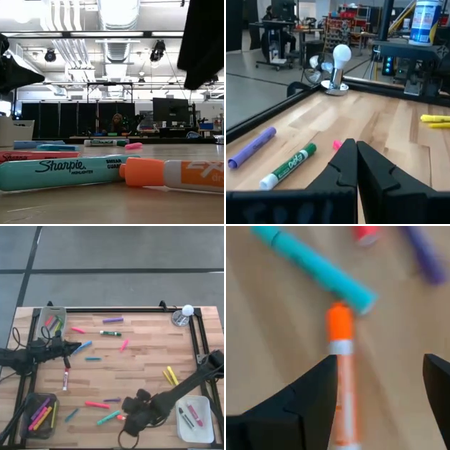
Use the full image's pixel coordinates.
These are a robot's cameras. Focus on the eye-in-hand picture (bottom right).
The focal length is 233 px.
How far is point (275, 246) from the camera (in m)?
0.195
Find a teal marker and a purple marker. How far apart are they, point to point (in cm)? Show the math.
Teal marker: at (311, 263), depth ≈ 18.5 cm
Purple marker: at (415, 242), depth ≈ 18.1 cm
Gap across the image ≈ 8.4 cm
Depth gap = 18.5 - 18.1 = 0.4 cm
Distance = sqrt(gap across the image^2 + depth gap^2) = sqrt(8.4^2 + 0.4^2) = 8.4 cm
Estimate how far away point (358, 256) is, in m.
0.190
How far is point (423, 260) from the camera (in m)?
0.180
